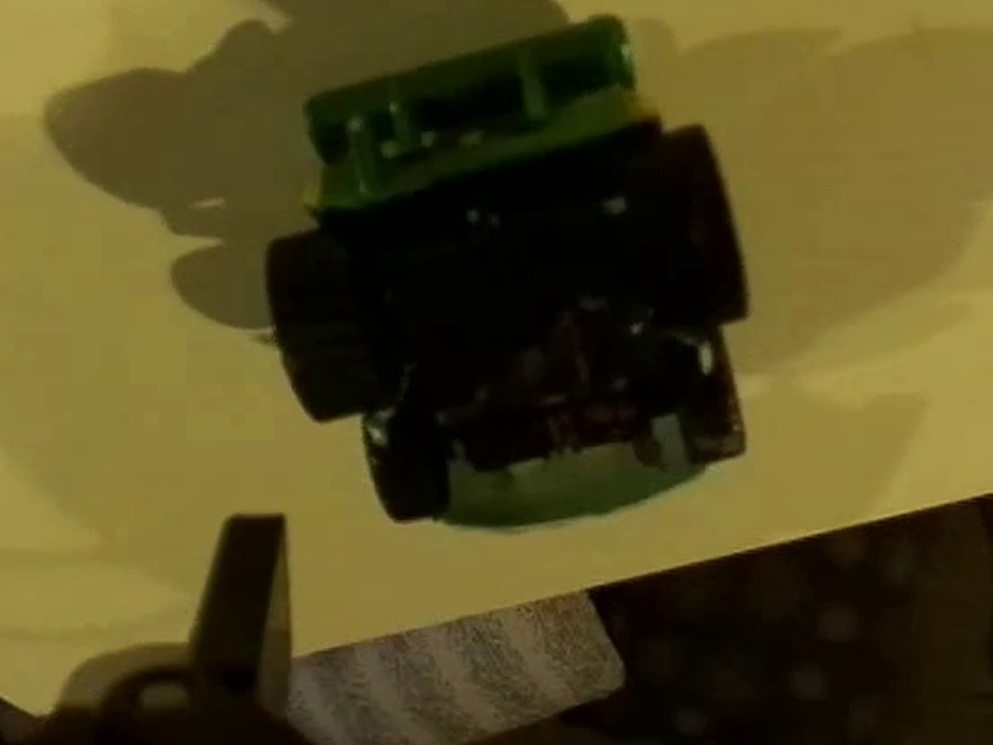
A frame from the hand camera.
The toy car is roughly 2.6 inches across.
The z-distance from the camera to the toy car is 7.2 inches.
